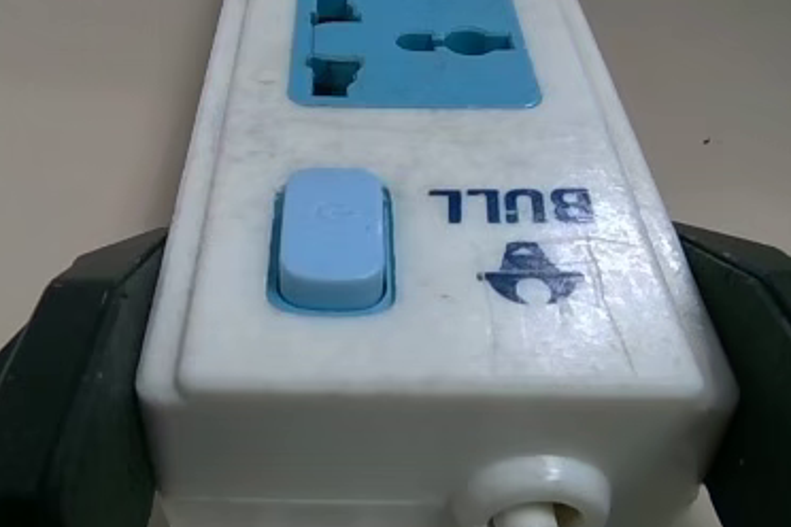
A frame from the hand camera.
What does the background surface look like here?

It's a plain, smooth greyish-beige surface.

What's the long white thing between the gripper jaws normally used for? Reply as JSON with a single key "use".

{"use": "supplying mains power to several plugged-in devices"}

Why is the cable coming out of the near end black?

It's not black, it's white.

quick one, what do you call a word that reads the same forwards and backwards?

It's called a palindrome, like "level".

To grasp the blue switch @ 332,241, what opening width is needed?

12 millimeters

